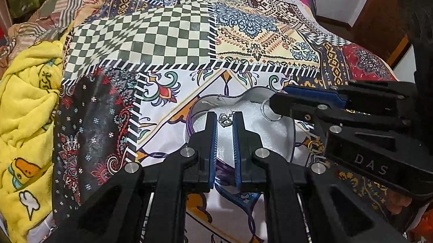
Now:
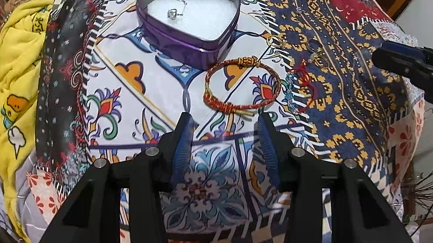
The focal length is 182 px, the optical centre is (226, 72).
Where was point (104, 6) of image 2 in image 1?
[137, 106]
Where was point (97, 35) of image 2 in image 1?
[137, 148]
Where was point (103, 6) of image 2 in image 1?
[135, 105]
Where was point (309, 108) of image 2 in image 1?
hidden
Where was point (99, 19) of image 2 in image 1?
[134, 125]
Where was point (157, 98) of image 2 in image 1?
[225, 226]
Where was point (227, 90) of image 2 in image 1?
hidden
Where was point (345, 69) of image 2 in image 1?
hidden
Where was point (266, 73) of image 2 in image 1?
hidden
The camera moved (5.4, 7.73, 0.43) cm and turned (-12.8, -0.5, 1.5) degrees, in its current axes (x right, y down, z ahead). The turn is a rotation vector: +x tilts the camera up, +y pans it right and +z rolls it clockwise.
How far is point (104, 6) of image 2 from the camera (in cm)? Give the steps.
Match in image 1: (137, 106)
Lens distortion: too large to triangulate
Depth by eye ≈ 16.7 cm
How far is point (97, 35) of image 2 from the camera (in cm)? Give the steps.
Match in image 1: (137, 148)
Lens distortion: too large to triangulate
Depth by eye ≈ 15.1 cm
